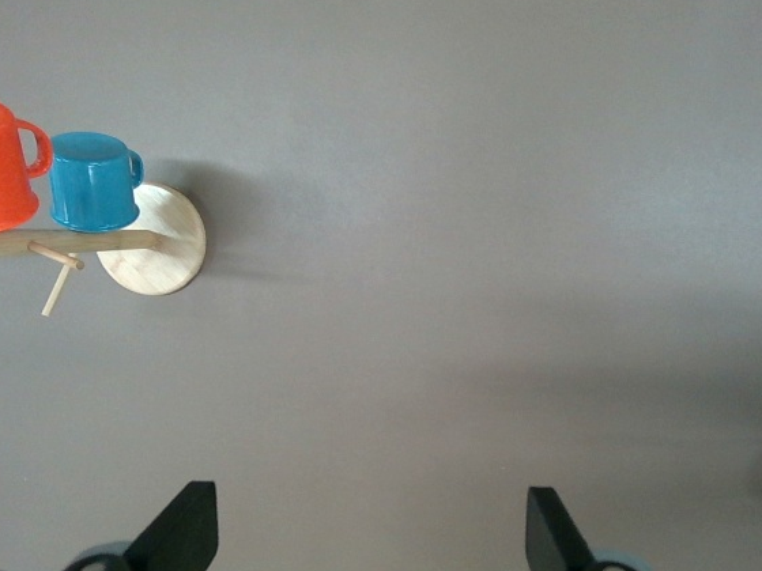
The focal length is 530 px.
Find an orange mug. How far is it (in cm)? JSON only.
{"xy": [0, 199], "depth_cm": 34.3}
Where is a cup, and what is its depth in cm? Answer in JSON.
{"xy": [97, 171], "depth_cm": 46.2}
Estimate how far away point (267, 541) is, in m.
0.68
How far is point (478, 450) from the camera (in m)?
0.65
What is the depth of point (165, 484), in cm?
67.0
